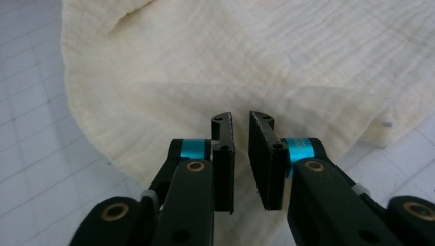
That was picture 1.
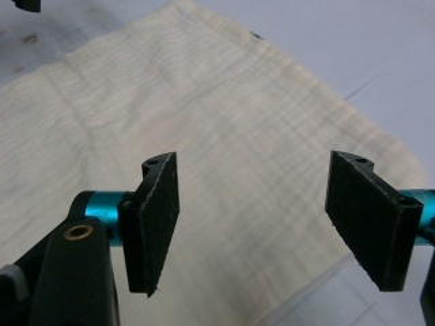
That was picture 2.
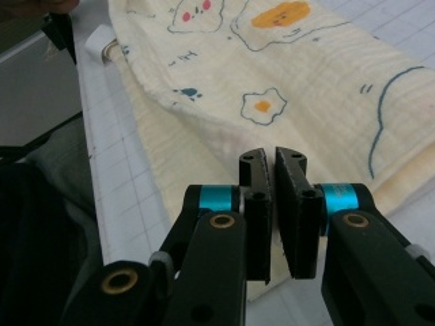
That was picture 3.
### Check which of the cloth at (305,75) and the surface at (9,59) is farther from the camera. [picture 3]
surface at (9,59)

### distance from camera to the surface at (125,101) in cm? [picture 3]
24

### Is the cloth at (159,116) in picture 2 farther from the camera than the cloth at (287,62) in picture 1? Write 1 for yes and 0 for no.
1

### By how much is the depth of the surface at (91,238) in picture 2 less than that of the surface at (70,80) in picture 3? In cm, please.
168

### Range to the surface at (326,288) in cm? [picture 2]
13

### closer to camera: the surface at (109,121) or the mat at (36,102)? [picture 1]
surface at (109,121)

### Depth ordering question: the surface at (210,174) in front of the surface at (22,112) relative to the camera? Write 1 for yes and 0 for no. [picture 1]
1

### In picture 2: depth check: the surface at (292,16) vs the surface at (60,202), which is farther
surface at (292,16)

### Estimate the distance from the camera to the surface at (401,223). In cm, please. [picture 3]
11

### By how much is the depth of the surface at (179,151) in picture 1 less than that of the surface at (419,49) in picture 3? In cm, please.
7

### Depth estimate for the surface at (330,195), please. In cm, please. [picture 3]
8

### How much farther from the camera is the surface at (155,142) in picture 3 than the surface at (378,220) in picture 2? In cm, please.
12

